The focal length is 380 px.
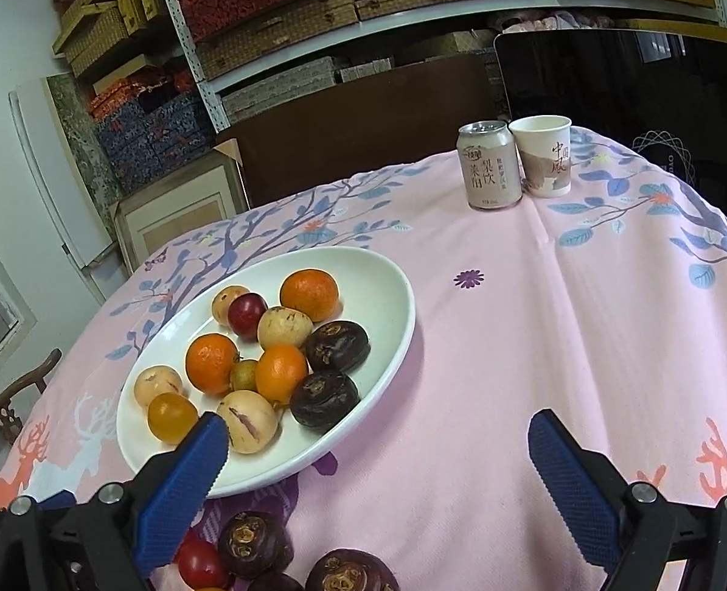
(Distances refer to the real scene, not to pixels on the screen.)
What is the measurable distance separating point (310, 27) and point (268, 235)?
2.681ft

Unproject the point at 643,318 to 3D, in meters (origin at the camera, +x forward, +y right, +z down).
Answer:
(0.197, 0.184, 0.013)

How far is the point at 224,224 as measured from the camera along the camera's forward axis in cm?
63.6

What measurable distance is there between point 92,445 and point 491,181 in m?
0.491

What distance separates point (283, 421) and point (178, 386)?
0.102 meters

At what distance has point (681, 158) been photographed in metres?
0.818

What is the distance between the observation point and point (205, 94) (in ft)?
3.508

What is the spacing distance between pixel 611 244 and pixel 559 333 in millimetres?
120

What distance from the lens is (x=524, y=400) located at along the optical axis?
0.196 metres

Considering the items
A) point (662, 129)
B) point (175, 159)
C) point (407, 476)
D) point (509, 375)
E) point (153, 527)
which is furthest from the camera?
point (175, 159)

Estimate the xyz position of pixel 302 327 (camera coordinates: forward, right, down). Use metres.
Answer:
(0.265, -0.044, 0.023)

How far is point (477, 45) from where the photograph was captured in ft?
3.102

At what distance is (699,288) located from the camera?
192mm

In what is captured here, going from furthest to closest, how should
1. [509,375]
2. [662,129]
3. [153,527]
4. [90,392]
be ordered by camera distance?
1. [662,129]
2. [90,392]
3. [509,375]
4. [153,527]

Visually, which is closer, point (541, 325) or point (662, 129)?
point (541, 325)

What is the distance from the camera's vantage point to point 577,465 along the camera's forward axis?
76mm

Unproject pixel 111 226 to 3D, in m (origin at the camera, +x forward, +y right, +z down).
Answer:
(1.313, -1.073, -0.300)

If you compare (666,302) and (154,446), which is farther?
(154,446)

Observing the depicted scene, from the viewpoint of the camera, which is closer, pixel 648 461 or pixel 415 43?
pixel 648 461

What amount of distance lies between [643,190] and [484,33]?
0.978 m

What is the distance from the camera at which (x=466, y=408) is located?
207 millimetres

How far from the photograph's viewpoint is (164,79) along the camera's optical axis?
1.305m

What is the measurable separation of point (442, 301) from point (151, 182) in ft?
4.671
